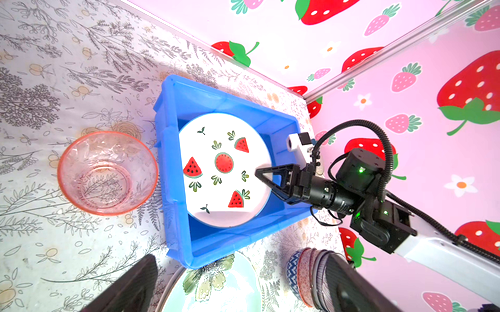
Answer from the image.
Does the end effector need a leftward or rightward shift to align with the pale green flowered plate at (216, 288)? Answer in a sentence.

The side of the gripper that the pale green flowered plate at (216, 288) is on is the left.

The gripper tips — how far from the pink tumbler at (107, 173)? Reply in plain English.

Straight-line range from the fingertips to the pink tumbler at (107, 173): 25 cm.

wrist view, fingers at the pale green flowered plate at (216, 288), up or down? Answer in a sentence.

In the gripper's camera frame, the direction toward the pale green flowered plate at (216, 288) is down.

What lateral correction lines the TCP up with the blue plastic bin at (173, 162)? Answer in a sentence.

Measured left/right from the fingertips, the blue plastic bin at (173, 162) sits 8 cm left.

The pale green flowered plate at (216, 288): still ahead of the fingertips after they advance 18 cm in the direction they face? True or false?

false

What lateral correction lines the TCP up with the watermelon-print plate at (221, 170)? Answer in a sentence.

Relative to the jaws, the side-to-side position of the watermelon-print plate at (221, 170) is 4 cm left.

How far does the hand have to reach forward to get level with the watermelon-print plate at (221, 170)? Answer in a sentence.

Looking down the gripper's axis, the fingertips are behind the watermelon-print plate at (221, 170) by 24 cm.

